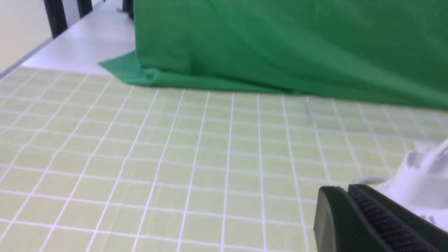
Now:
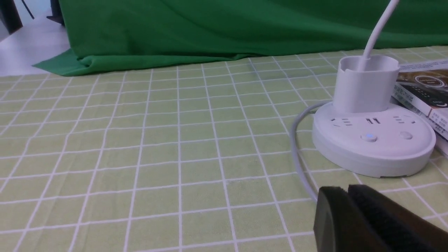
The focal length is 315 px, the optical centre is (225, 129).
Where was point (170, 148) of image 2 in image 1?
[217, 198]
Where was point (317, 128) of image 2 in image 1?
hidden
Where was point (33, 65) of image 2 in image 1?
[98, 63]
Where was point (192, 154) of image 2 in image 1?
[237, 210]
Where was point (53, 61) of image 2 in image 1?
[117, 62]
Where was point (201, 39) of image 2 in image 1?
[262, 69]
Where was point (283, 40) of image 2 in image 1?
[346, 85]
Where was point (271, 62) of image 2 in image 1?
[329, 106]
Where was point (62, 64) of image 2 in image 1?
[125, 69]
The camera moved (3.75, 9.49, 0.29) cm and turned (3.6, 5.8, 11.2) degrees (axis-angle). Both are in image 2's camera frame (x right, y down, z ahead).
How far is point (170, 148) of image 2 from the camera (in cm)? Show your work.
Match in image 1: (217, 198)
Lens distortion: small
Corrected for the turn = (217, 198) rotated by (-3.6, -5.8, -11.2) degrees = (201, 223)
Disparity in y = 223 − 148 = 75 px
Pixels from centre = 223 − 129 = 94 px
Depth = (focal length × move down − pixels from centre × move ahead) / disparity = (315 × 9.49 − 94 × 0.29) / 75 = (2989.35 − 27.26) / 75 = 2962.09 / 75 = 39.5 cm
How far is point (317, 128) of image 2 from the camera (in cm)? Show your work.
Match in image 1: hidden, so can't triangulate
Estimated depth ≈ 37.8 cm
